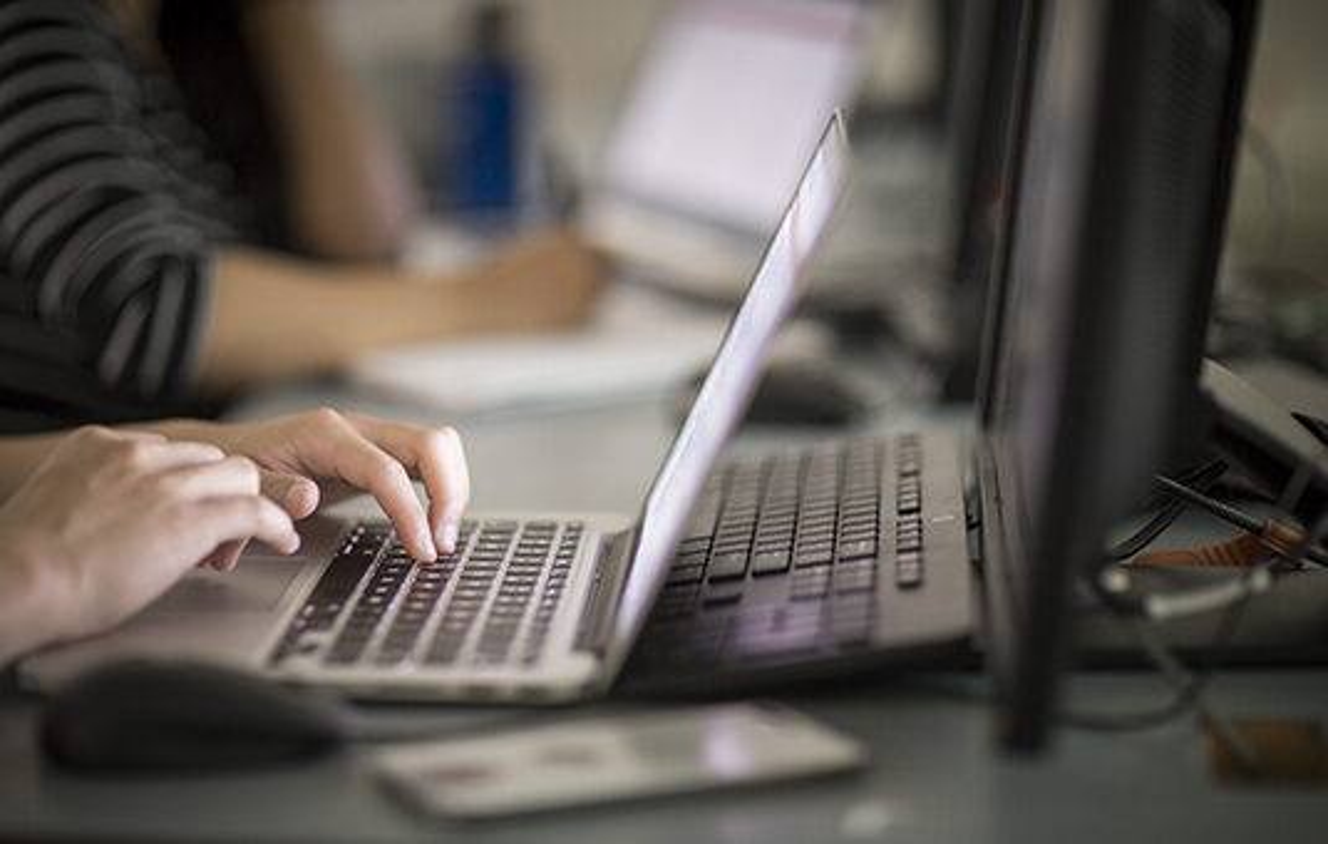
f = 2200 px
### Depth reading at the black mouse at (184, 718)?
0.654m

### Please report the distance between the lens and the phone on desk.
0.655m

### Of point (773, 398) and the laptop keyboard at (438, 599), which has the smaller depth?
The laptop keyboard at (438, 599)

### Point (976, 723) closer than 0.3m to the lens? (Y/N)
N

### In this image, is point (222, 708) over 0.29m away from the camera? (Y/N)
Y

